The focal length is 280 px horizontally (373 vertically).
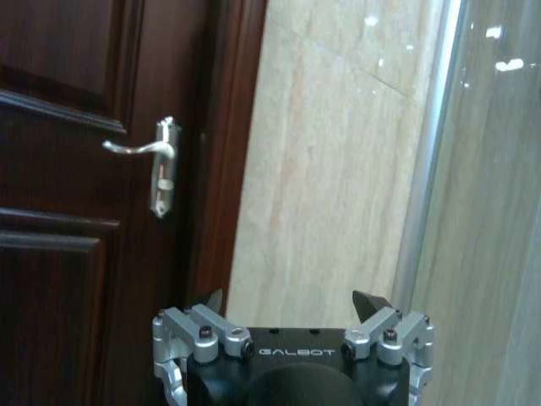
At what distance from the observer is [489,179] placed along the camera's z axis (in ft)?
3.058

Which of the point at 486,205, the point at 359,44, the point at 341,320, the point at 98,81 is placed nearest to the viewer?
the point at 98,81

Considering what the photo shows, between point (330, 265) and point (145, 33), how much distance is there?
0.517m

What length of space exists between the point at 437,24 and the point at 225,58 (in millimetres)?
582

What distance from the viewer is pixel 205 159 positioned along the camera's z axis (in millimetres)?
507

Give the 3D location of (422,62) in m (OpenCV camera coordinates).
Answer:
(0.376, -0.275, 0.711)

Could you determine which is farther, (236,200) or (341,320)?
(341,320)

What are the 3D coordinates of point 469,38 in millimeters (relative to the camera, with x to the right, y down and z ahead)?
(527, -340, 755)

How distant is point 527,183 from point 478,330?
1.530 feet

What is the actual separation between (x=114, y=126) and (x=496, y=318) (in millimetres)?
1384

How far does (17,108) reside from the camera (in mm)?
429

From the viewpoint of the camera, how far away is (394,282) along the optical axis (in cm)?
76.2

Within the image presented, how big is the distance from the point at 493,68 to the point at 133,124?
1017 mm

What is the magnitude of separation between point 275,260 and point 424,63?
0.544 m

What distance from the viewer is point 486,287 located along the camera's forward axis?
102.1 cm

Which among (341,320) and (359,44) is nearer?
(359,44)

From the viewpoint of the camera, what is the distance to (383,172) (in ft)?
2.276

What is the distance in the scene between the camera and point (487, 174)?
0.916 m

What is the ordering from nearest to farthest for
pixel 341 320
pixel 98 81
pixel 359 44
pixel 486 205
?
1. pixel 98 81
2. pixel 359 44
3. pixel 341 320
4. pixel 486 205

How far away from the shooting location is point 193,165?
0.540 m

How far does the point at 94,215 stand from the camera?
0.498 metres

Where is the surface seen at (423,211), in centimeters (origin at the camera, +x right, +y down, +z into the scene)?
(39.1, 1.3, 73.5)
